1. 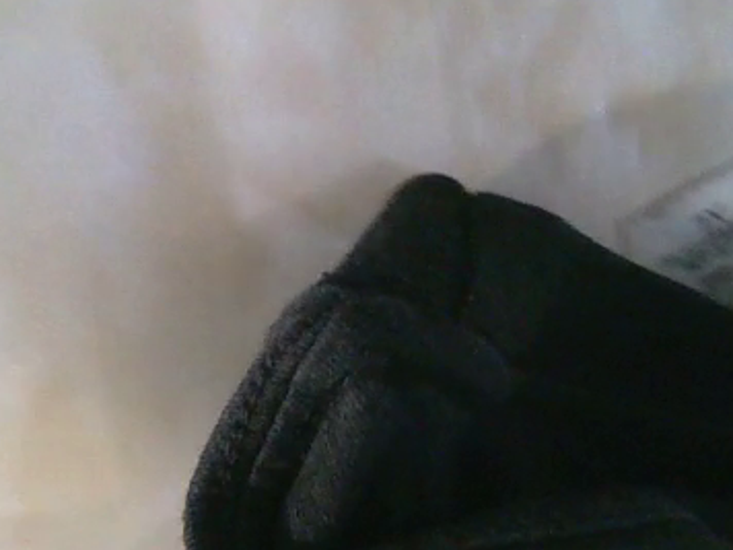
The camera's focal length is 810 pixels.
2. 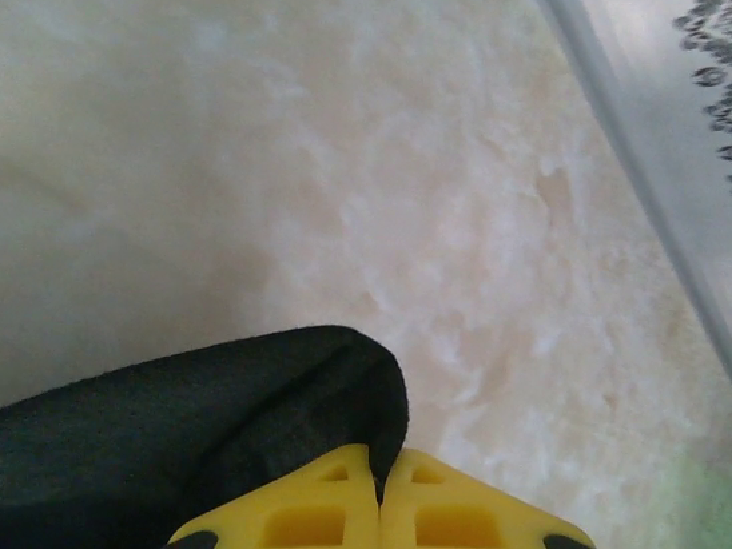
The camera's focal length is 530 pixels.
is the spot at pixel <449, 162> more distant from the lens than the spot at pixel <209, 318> yes
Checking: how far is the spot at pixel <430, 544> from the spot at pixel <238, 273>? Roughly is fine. 12 cm
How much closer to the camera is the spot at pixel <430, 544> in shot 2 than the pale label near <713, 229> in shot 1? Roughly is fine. 7 cm
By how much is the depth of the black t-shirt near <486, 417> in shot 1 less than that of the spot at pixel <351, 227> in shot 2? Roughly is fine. 8 cm
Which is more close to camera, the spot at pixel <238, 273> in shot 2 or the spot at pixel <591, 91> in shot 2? the spot at pixel <238, 273> in shot 2
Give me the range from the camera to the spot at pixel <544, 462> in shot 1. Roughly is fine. 12 cm
